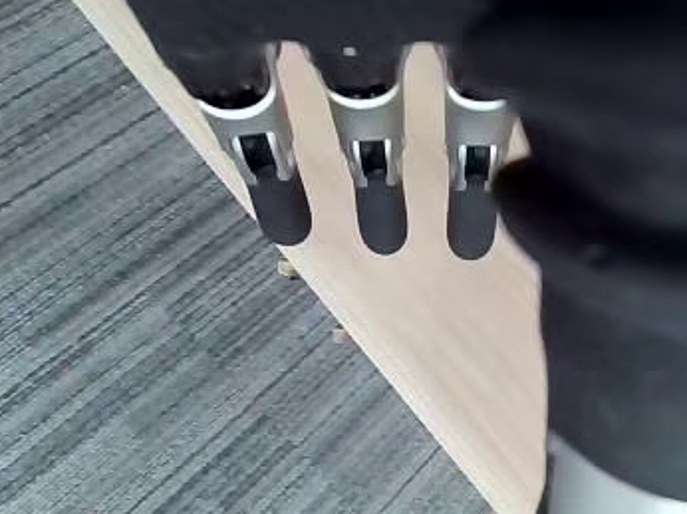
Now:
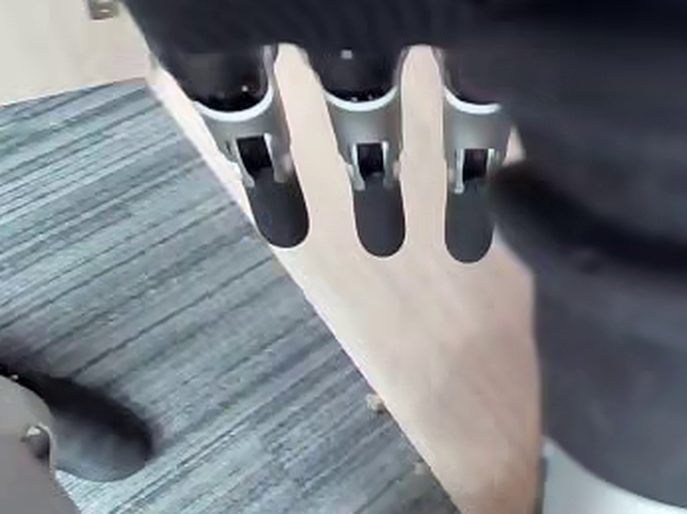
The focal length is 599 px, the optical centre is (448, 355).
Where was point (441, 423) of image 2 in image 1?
[357, 285]
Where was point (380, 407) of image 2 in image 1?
[292, 274]
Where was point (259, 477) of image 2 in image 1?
[170, 348]
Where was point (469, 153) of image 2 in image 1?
on the gripper
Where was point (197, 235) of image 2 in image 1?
[66, 83]
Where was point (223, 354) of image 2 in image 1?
[114, 219]
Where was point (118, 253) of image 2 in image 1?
out of view
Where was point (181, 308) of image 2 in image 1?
[59, 169]
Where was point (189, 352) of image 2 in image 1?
[75, 217]
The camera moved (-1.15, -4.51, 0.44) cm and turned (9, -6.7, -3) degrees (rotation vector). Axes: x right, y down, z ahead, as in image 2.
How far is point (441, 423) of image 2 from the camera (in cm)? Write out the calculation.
In image 1: (357, 285)
Lens distortion: small
With the camera's turn undone = (357, 285) rotated by (-9, 6.7, 3) degrees = (429, 377)
Shift in y = 377 - 423 = -46 px
Pixels from centre = 377 - 355 = 22 px
Depth = (focal length * move down - pixels from centre * move ahead) / shift = (599 * (-4.51) - 22 * 0.44) / (-46) = (-2701.49 - 9.68) / (-46) = -2711.17 / (-46) = 58.9 cm
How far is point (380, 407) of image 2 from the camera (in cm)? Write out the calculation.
In image 1: (292, 274)
Lens distortion: small
With the camera's turn undone = (292, 274) rotated by (-9, 6.7, 3) degrees = (368, 363)
Shift in y = 363 - 407 = -44 px
Pixels from centre = 363 - 355 = 8 px
Depth = (focal length * move down - pixels from centre * move ahead) / shift = (599 * (-4.51) - 8 * 0.44) / (-44) = (-2701.49 - 3.52) / (-44) = -2705.01 / (-44) = 61.5 cm
